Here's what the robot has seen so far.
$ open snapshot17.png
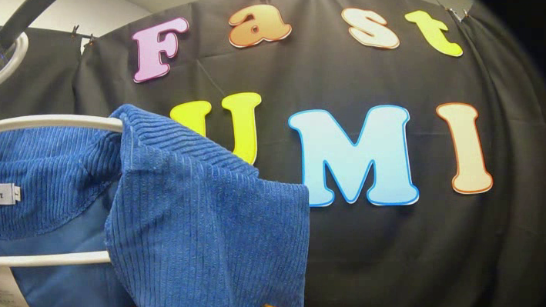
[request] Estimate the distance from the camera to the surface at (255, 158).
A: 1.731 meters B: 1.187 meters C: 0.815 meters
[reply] C
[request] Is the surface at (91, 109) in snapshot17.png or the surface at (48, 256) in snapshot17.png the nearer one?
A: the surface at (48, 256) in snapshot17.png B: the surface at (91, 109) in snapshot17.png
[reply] A
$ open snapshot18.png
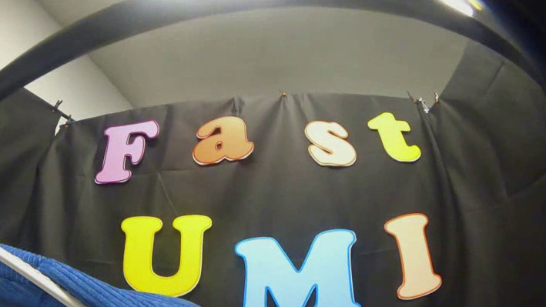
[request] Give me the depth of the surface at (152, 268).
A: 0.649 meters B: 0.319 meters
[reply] A
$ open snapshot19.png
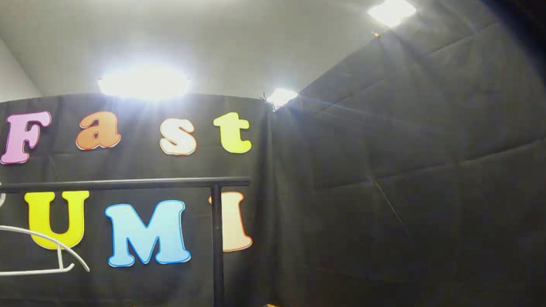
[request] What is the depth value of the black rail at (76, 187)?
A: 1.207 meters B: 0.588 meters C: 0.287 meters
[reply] C
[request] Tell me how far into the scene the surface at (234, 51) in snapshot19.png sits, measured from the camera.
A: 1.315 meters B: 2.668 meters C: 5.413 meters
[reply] B
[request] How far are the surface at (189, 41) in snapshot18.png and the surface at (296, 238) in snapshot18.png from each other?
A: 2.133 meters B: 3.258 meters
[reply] A
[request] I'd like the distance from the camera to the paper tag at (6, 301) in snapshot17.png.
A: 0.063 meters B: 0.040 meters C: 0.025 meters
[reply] A
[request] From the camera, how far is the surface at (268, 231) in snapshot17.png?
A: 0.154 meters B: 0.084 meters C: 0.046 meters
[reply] A
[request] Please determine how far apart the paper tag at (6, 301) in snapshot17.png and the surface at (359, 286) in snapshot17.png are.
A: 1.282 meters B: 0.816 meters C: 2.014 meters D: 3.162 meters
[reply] B
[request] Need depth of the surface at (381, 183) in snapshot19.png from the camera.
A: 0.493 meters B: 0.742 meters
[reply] B
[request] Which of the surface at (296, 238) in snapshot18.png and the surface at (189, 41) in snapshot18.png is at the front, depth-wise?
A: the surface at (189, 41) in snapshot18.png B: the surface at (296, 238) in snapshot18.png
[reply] B
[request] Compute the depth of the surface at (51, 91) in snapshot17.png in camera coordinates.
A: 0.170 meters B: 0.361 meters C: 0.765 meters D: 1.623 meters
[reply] C
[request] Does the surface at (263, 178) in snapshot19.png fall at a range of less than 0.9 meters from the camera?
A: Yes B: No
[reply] B
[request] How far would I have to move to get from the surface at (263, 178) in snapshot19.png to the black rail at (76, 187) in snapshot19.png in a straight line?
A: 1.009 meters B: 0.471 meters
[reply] A
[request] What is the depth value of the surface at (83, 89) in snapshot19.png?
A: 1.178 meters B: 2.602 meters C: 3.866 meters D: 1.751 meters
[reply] B
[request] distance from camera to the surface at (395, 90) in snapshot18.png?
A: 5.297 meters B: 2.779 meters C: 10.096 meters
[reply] B
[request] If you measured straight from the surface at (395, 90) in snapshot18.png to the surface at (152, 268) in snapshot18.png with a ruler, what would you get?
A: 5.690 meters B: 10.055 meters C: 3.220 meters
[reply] C
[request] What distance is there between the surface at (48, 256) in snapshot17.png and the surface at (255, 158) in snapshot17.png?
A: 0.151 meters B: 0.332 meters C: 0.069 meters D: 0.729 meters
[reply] D
